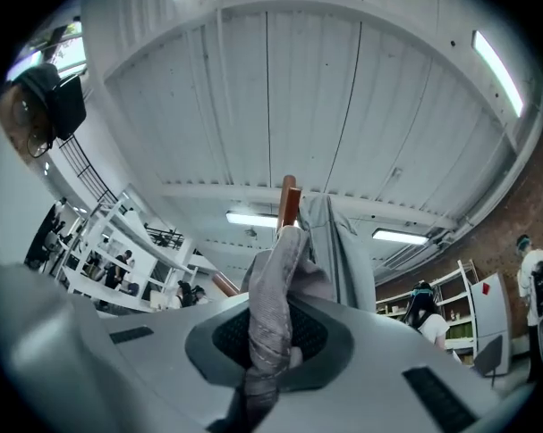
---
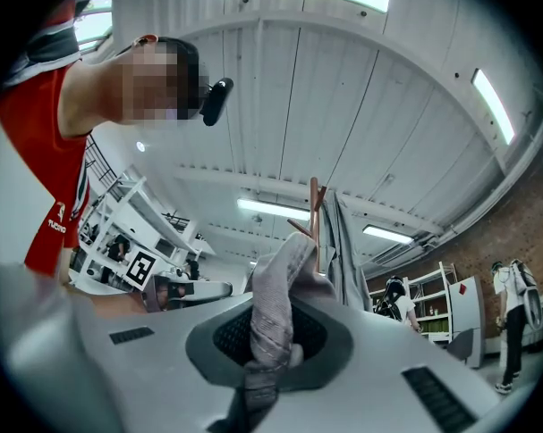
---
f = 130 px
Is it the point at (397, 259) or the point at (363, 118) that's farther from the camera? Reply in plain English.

The point at (397, 259) is further away.

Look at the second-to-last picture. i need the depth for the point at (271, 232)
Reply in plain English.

About 8.3 feet from the camera.

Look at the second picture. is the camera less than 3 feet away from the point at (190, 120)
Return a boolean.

false

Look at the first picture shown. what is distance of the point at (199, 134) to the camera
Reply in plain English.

Close to 4.2 feet.

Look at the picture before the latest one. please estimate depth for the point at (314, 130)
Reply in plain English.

About 3.7 feet from the camera.

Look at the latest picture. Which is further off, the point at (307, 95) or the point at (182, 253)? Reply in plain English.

That's the point at (182, 253).

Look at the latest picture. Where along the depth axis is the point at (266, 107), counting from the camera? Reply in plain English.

Around 4.0 feet.

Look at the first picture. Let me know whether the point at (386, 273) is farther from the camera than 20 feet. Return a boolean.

false

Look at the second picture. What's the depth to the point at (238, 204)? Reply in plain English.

Depth: 6.7 feet.

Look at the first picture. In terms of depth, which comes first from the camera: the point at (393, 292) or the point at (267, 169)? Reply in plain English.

the point at (267, 169)

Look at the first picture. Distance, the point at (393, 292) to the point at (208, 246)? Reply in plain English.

Looks like 17.9 feet.

